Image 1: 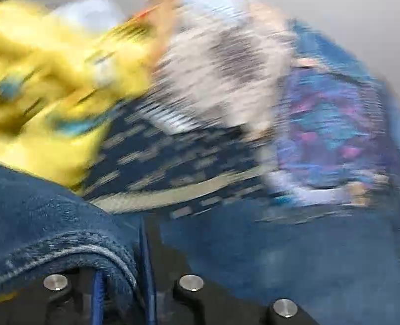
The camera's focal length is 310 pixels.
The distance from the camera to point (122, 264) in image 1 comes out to nine centimetres.
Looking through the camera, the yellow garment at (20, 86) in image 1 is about twenty-five centimetres away.
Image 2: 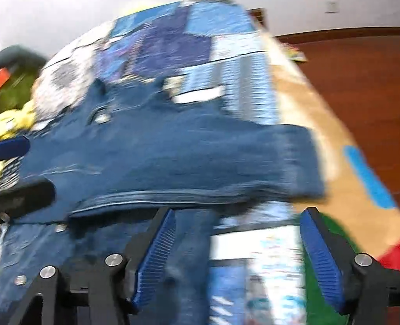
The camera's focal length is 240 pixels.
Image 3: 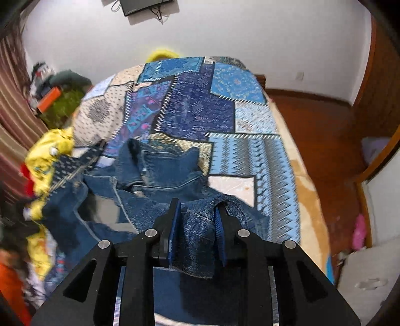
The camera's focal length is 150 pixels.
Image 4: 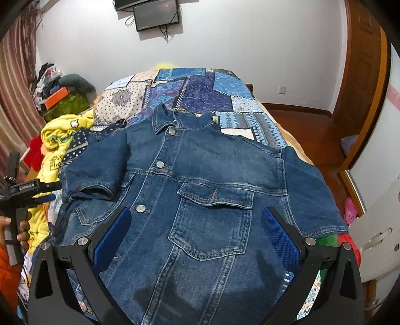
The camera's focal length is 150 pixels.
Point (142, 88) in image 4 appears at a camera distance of sixty-two centimetres.
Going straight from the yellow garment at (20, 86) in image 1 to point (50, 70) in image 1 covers four centimetres.
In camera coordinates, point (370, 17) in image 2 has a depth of one hundred seventeen centimetres.
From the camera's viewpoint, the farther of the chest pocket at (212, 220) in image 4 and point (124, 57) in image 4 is point (124, 57) in image 4.
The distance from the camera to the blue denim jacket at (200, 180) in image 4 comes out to twenty-nine centimetres.
